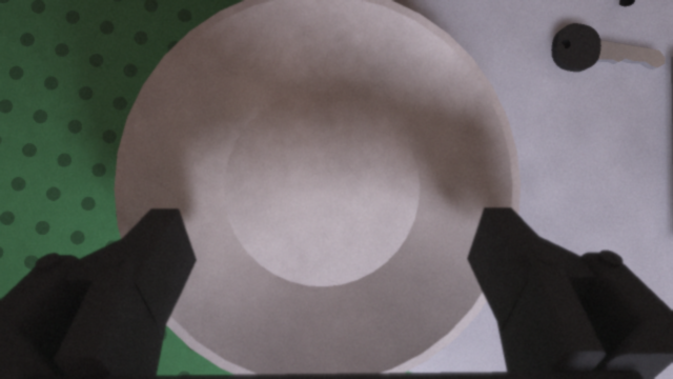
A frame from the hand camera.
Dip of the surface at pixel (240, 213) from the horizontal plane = 0°
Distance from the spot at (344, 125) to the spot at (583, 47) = 4.2 inches
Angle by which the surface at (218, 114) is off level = 31°
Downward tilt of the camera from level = 87°
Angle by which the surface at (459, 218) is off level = 33°
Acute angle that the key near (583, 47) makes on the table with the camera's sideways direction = 8°
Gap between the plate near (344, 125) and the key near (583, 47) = 1.8 inches
